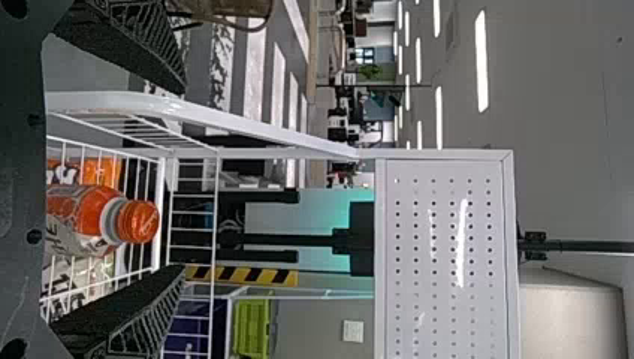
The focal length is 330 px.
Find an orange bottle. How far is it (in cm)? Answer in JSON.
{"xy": [97, 220], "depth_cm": 27.0}
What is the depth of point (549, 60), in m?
2.648
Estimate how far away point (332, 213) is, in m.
2.194
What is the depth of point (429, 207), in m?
0.458
